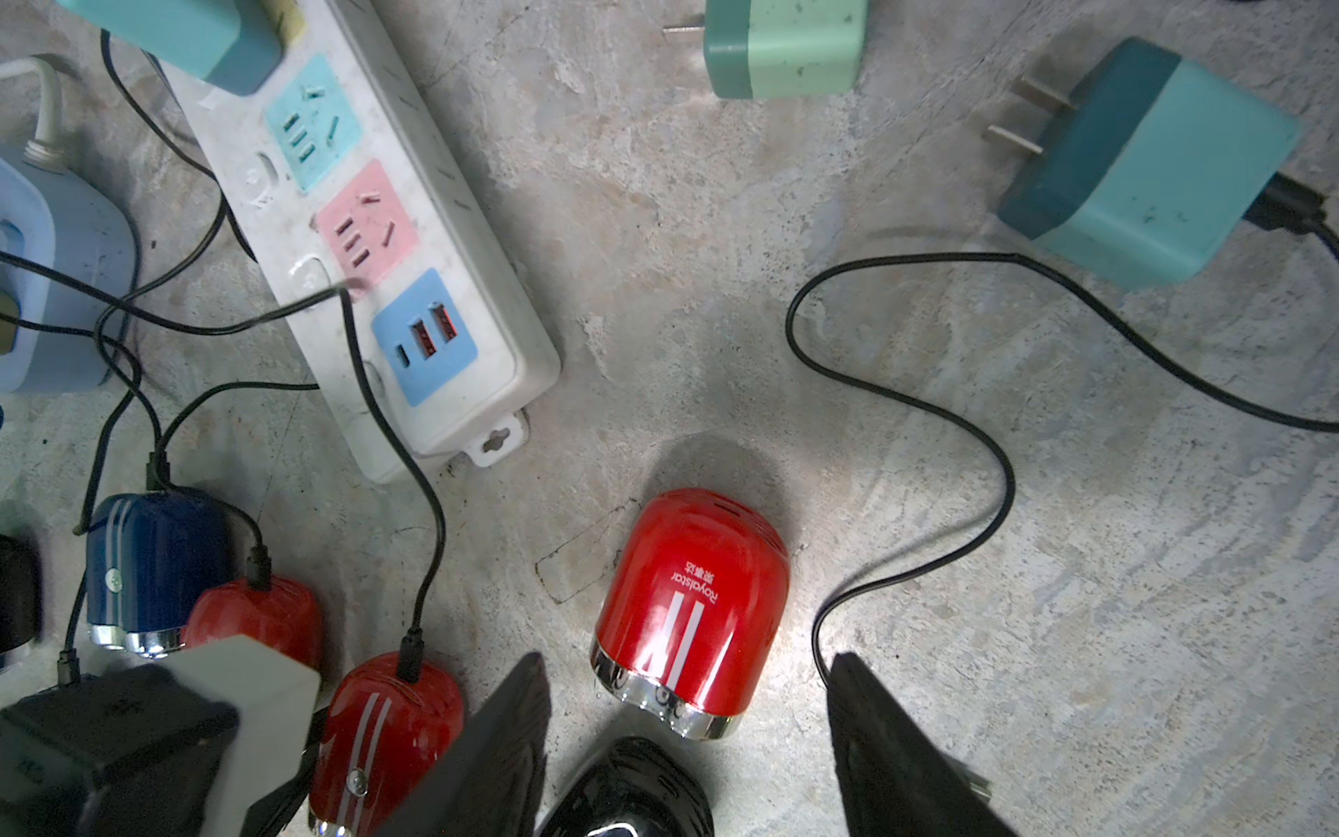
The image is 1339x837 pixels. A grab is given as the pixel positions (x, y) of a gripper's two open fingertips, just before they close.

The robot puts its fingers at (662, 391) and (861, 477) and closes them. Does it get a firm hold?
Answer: No

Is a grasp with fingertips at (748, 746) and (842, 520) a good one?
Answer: No

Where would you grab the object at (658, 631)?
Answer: [[601, 542], [803, 644]]

